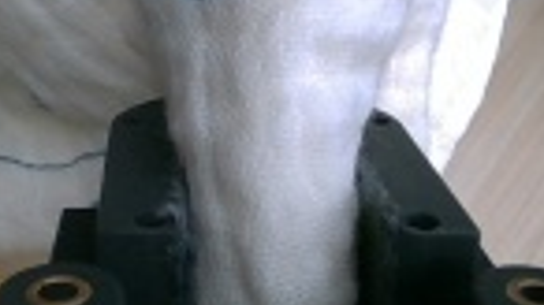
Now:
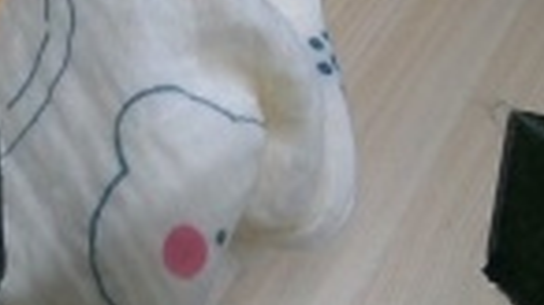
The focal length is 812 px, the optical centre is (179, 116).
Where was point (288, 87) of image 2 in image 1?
hidden
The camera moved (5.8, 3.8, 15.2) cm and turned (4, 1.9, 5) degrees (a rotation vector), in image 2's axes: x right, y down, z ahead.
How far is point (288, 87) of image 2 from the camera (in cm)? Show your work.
Same point in image 1: hidden, so can't triangulate
Depth by eye ≈ 14.6 cm
